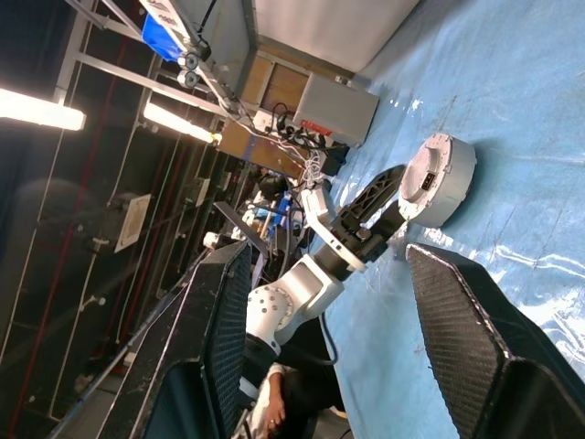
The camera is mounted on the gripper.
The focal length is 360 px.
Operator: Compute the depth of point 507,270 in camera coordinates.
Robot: 24.3 centimeters
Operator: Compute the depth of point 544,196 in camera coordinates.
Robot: 23.8 centimeters
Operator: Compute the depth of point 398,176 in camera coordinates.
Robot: 38.6 centimeters
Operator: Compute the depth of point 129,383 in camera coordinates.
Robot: 5.9 centimeters
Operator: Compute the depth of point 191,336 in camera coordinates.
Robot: 6.4 centimeters
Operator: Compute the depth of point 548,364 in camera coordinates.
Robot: 5.8 centimeters
